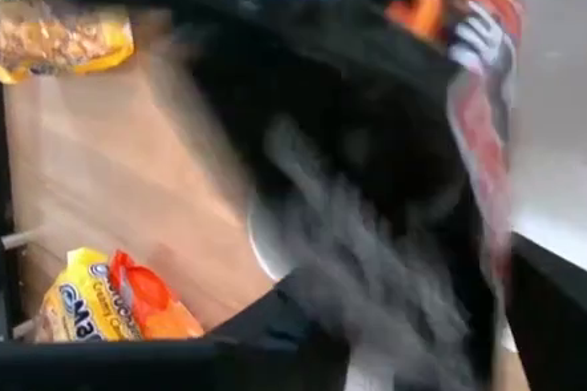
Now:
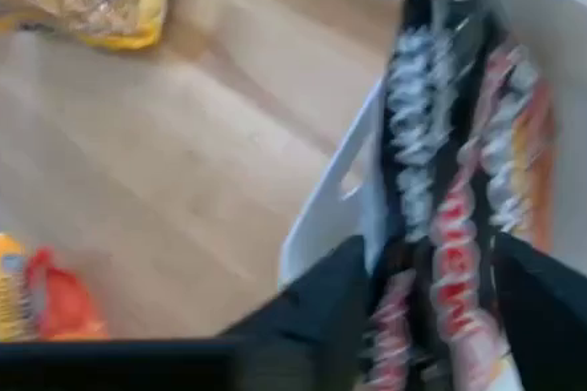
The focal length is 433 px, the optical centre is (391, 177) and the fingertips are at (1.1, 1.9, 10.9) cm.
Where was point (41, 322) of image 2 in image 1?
[134, 310]
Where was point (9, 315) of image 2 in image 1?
[109, 310]
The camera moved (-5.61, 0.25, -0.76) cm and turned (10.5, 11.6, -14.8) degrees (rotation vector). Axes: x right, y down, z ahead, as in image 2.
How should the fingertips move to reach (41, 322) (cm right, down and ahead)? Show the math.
Same point in image 1: (134, 310)
Lens distortion: small
Corrected for the turn = (134, 310) rotated by (-10.5, -11.6, 14.8) degrees = (-74, 332)
Parallax in x = -74 - 41 = -115 px
Pixels from centre = -74 - 391 = -465 px
Depth = (focal length * move right - pixels from centre * move ahead) / parallax = (433 * (-5.61) - (-465) * (-0.76)) / (-115) = (-2429.13 - 353.4) / (-115) = -2782.53 / (-115) = 24.2 cm
Right of the camera: about -19.9 cm
Down from the camera: about 8.2 cm
Offset = (right, down, depth) - fingertips = (-19.9, 8.2, 24.2) - (1.1, 1.9, 10.9) = (-21.0, 6.3, 13.3) cm
If I closed now, would that point be between the fingertips? no
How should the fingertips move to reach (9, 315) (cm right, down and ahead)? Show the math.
Same point in image 1: (109, 310)
Lens distortion: small
Corrected for the turn = (109, 310) rotated by (-10.5, -11.6, 14.8) degrees = (-110, 325)
Parallax in x = -110 - 9 = -119 px
Pixels from centre = -110 - 391 = -501 px
Depth = (focal length * move right - pixels from centre * move ahead) / parallax = (433 * (-5.61) - (-501) * (-0.76)) / (-119) = (-2429.13 - 380.76) / (-119) = -2809.89 / (-119) = 23.6 cm
Right of the camera: about -21.1 cm
Down from the camera: about 7.6 cm
Offset = (right, down, depth) - fingertips = (-21.1, 7.6, 23.6) - (1.1, 1.9, 10.9) = (-22.2, 5.7, 12.7) cm
If I closed now, would that point be between the fingertips? no
